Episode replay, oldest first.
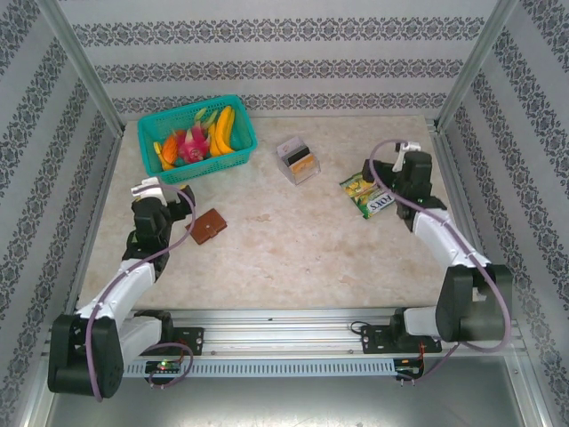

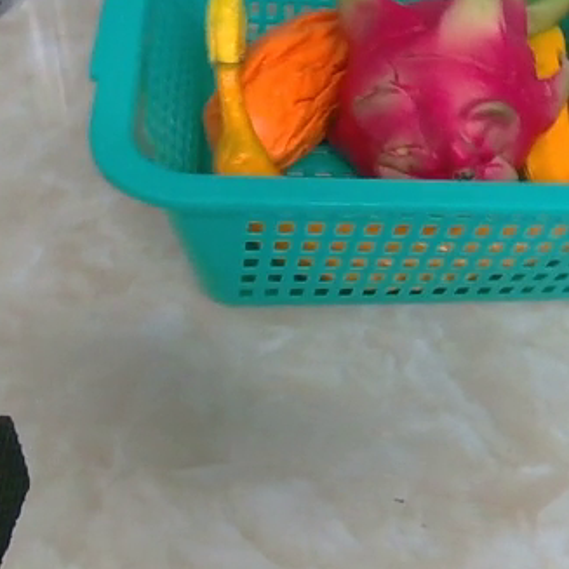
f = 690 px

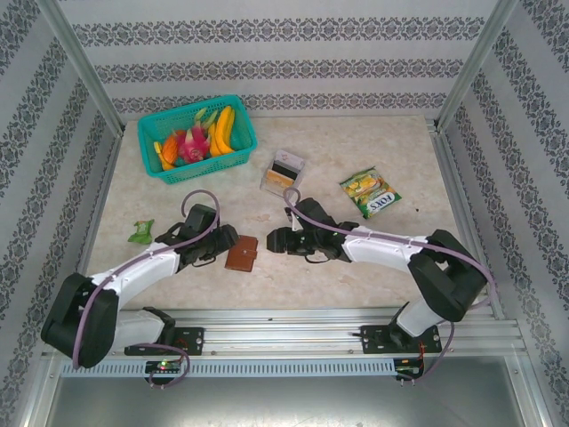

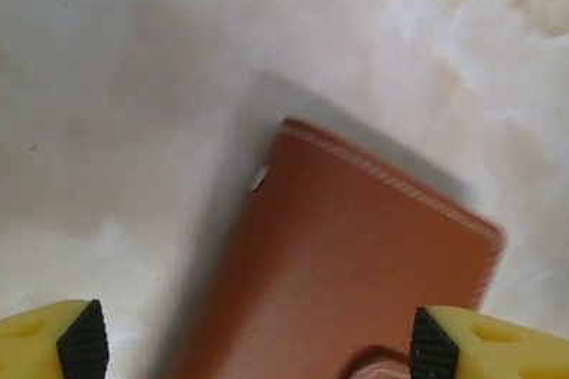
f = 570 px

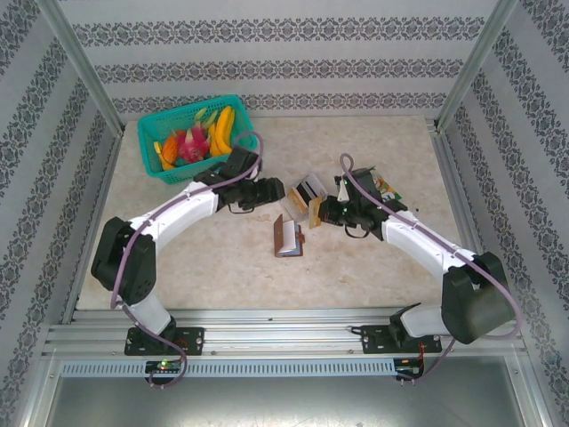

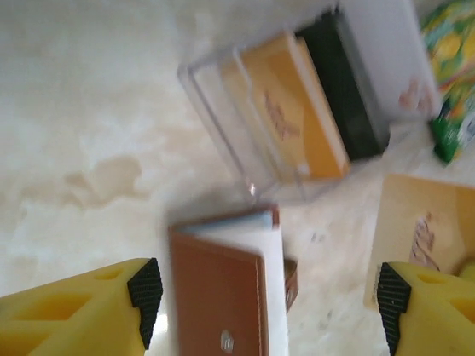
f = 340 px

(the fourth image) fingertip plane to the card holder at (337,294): 3.1 centimetres
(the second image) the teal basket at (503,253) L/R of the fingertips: Right
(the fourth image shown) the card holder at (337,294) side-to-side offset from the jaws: 1.8 centimetres right
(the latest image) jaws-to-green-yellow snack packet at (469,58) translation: 19.1 centimetres right / 1.5 centimetres up / 25.9 centimetres forward
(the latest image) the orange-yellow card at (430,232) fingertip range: 12.3 centimetres
